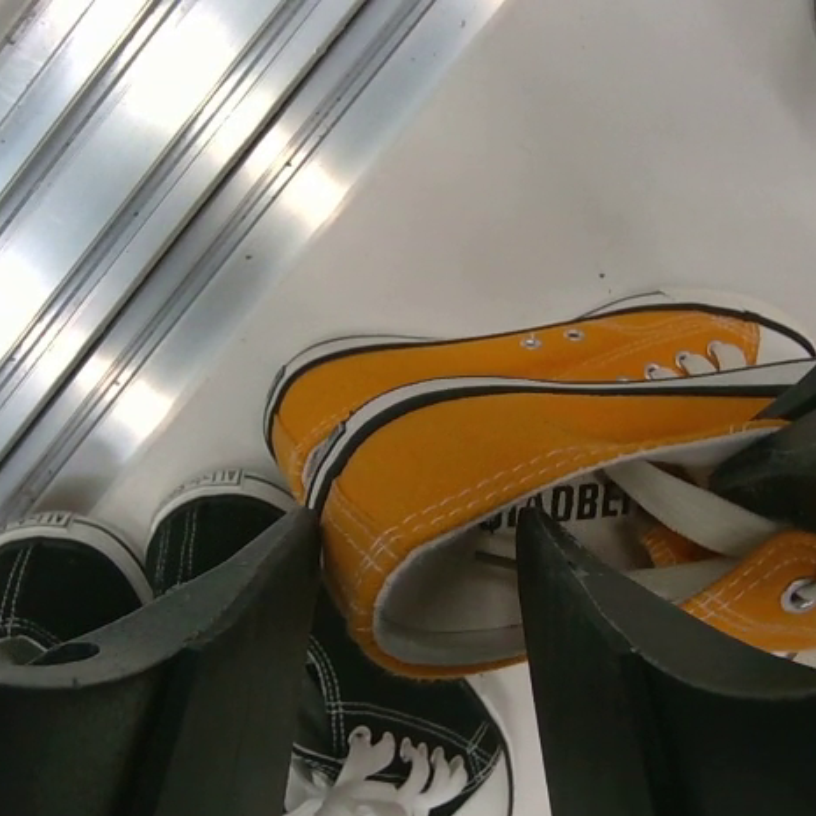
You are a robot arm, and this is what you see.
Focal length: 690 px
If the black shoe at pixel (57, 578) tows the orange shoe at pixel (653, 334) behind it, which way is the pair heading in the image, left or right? left
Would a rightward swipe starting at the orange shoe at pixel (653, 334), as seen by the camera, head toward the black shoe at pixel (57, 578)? no
